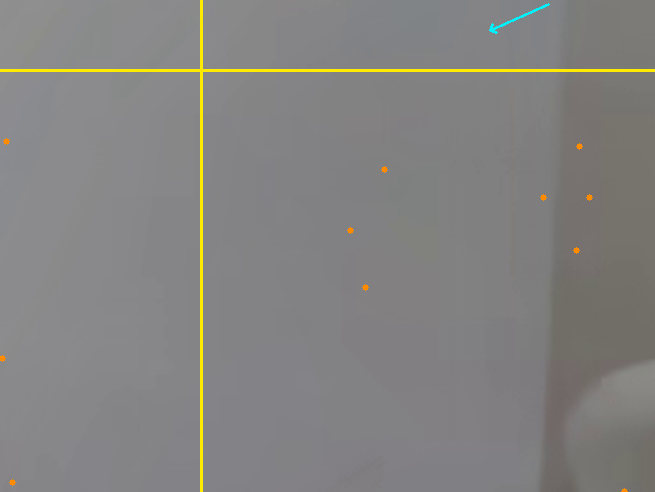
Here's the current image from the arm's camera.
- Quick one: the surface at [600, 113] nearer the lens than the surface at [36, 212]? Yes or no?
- No.
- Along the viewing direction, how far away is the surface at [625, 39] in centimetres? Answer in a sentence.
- The surface at [625, 39] is at a depth of 139.5 cm.
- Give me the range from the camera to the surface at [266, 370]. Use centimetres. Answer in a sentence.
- Along the camera's viewing axis, the surface at [266, 370] is 76.3 cm out.
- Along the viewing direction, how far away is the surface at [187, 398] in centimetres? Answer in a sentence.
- Seen from the camera, the surface at [187, 398] lies at a depth of 76.2 cm.
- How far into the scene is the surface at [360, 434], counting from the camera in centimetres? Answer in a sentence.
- The camera sees the surface at [360, 434] at a depth of 76.4 cm.
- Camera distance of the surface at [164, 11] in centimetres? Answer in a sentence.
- The range from the camera to the surface at [164, 11] is 77.0 cm.
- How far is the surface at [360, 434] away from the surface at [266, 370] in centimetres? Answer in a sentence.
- The Euclidean distance from the surface at [360, 434] to the surface at [266, 370] measures 5.6 cm.
